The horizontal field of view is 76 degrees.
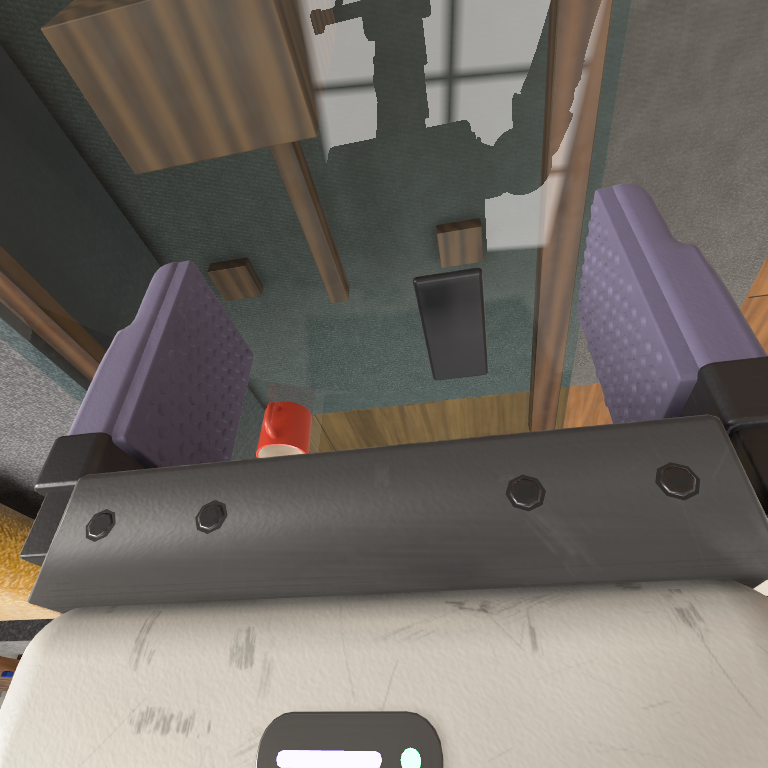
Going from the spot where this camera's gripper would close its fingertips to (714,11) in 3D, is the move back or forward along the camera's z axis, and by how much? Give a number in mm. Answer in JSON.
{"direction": "forward", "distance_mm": 661}

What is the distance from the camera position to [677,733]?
1.77 inches

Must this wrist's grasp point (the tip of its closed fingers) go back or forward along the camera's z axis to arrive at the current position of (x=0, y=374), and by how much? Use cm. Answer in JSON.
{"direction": "forward", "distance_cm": 73.9}

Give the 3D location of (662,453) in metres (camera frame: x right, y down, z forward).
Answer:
(0.035, 0.009, 0.061)

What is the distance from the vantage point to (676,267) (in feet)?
0.285

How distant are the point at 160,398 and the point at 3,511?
131.9 cm

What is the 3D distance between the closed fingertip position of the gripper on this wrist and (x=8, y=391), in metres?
1.048

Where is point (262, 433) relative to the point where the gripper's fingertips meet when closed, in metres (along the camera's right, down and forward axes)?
(-0.212, 0.111, 0.716)

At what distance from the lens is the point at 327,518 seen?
0.065m

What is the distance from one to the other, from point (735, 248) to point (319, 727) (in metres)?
1.435

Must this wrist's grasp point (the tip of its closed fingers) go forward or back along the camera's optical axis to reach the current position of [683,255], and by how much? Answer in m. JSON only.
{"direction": "back", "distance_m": 0.040}

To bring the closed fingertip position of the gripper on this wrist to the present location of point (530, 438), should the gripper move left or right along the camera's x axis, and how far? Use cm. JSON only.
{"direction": "right", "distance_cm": 1.7}

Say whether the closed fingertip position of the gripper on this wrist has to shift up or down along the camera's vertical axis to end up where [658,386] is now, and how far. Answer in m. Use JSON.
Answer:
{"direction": "down", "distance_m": 0.026}

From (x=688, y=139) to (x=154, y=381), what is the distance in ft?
3.833

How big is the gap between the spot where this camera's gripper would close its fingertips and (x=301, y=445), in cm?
73.2

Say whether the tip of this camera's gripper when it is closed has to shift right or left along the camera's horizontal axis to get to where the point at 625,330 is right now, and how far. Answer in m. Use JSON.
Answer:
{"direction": "right", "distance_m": 0.044}

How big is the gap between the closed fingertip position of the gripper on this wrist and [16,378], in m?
0.997

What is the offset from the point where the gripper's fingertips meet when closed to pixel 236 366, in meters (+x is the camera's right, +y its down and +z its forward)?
(-0.044, 0.021, 0.009)

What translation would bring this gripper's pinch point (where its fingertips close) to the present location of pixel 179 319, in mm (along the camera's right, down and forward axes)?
(-50, 11, -15)

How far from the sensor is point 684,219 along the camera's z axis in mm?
1098
